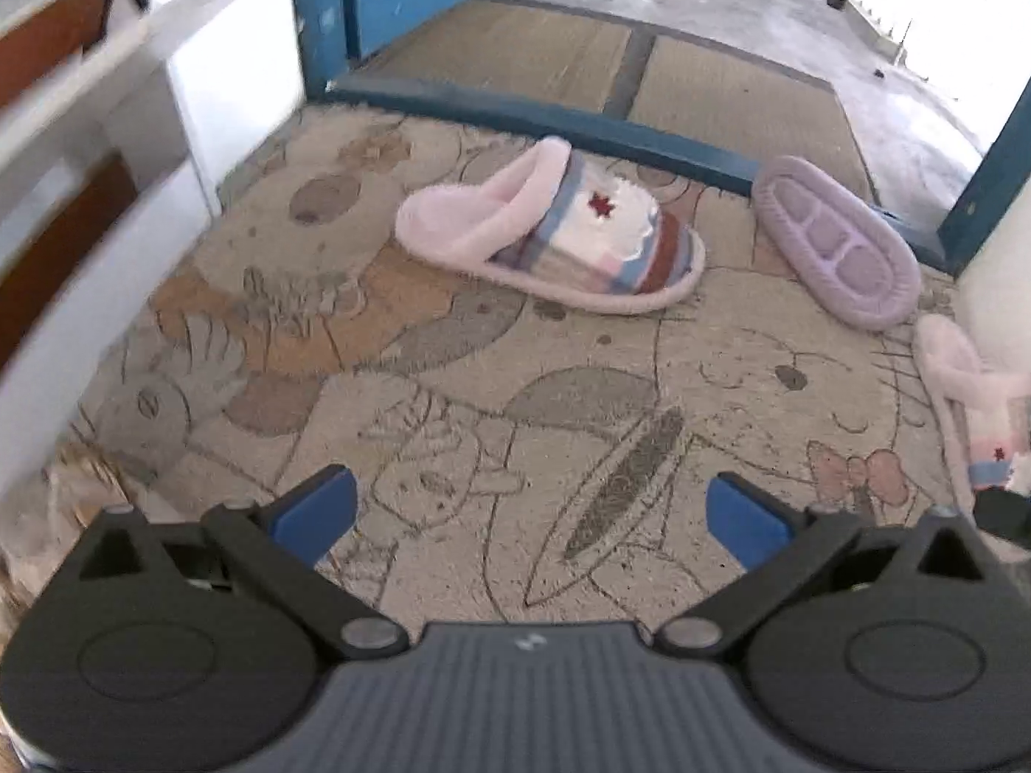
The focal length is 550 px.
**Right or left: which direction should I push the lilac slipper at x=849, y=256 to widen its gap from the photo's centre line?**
right

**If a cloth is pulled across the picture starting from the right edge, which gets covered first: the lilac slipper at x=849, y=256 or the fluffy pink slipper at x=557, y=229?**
the lilac slipper

